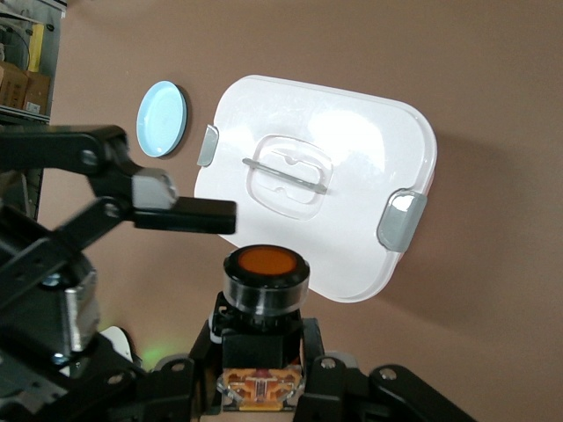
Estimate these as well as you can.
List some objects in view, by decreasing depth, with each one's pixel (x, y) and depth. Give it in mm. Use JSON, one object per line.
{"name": "light blue plate", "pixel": [162, 116], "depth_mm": 832}
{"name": "white plastic object", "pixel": [339, 179], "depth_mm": 399}

